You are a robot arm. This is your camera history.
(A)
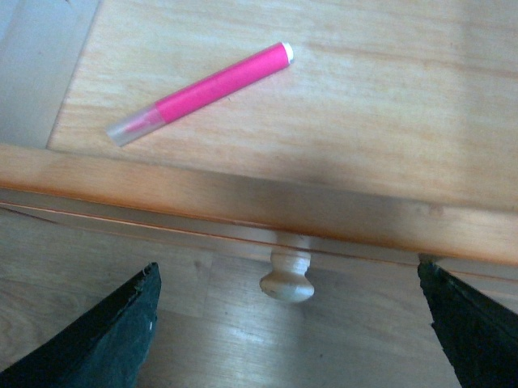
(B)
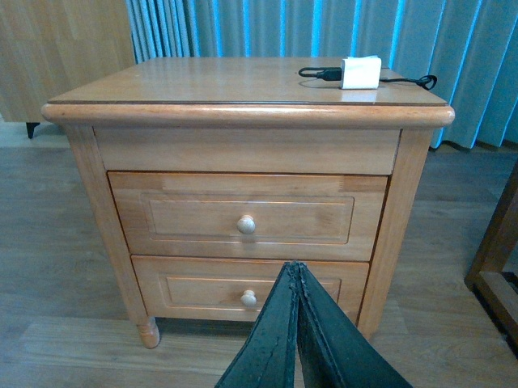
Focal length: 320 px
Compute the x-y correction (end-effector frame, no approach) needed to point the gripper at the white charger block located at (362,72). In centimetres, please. 12.3 centimetres right / 0.3 centimetres up.
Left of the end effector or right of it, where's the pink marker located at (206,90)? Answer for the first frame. Left.
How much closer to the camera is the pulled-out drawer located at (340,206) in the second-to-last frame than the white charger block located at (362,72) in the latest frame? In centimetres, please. 32.9 centimetres.
